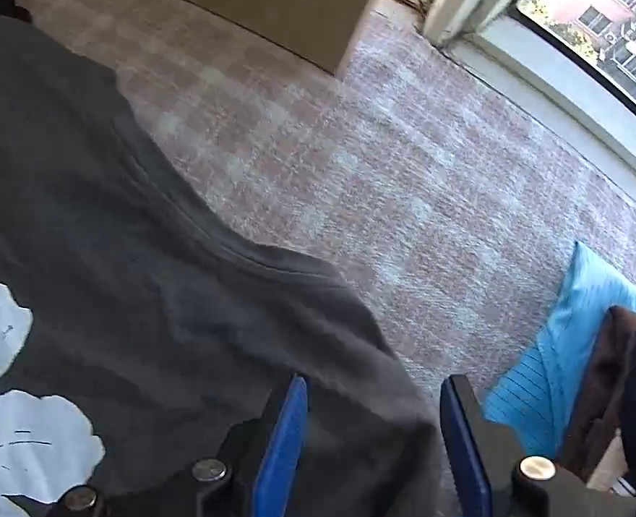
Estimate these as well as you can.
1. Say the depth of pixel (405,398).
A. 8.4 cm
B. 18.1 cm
B.
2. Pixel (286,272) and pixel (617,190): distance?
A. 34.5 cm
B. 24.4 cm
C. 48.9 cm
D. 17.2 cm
B.
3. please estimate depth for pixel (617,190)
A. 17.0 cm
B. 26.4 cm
B.
